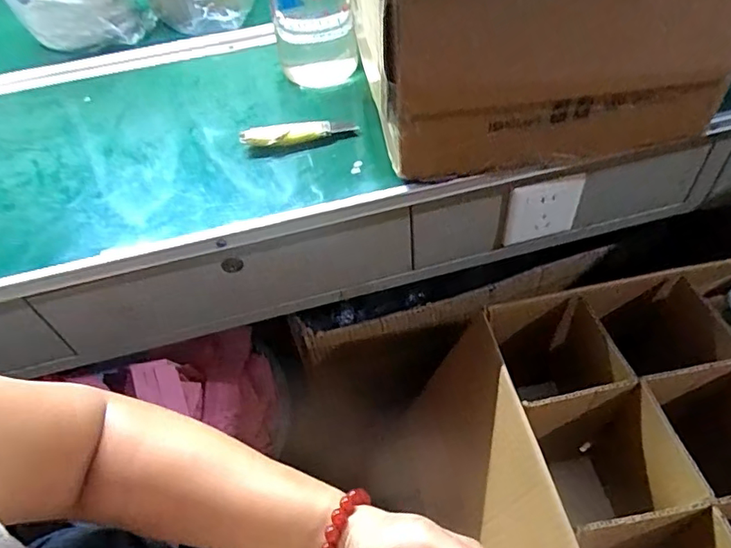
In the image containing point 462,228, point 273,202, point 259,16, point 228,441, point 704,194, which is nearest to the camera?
point 228,441

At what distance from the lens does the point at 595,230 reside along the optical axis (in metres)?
0.640

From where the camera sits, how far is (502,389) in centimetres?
49.8

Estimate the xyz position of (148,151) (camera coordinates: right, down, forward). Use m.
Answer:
(-0.224, -0.126, 0.546)

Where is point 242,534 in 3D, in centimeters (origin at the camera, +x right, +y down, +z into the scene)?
(-8.0, 17.0, 34.4)

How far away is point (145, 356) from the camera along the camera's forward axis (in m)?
0.823

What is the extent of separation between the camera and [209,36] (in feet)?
2.245

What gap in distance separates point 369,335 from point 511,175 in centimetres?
28.2

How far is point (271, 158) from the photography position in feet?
1.716

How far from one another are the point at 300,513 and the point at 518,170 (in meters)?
0.343

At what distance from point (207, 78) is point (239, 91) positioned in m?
0.054

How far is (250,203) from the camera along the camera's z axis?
18.95 inches

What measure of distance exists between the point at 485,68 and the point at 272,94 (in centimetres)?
26.8

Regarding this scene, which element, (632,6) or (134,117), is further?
(134,117)

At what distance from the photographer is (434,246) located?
0.580m

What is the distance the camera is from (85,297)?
514 mm

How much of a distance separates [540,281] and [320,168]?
35.7cm

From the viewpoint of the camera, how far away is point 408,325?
2.219 feet

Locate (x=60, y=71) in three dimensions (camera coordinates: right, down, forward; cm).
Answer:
(-39.7, -26.4, 68.9)

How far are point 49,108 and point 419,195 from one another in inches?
18.23

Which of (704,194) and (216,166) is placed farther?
(704,194)

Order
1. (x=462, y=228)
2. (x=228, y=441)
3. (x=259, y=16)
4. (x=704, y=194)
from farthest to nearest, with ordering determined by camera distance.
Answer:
(x=259, y=16), (x=704, y=194), (x=462, y=228), (x=228, y=441)

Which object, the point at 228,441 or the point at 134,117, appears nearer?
the point at 228,441
